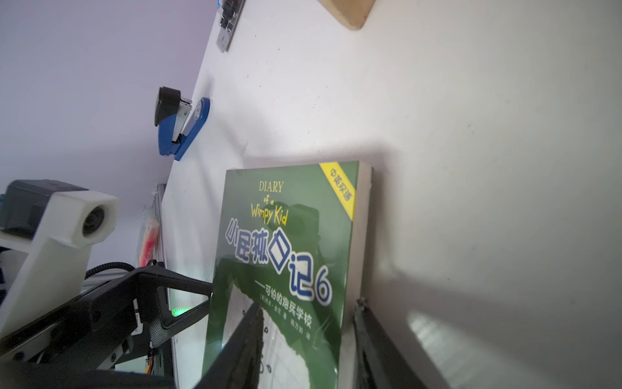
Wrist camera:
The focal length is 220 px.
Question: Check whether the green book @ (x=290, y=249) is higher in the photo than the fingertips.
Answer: Yes.

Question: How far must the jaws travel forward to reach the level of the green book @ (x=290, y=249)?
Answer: 1.1in.

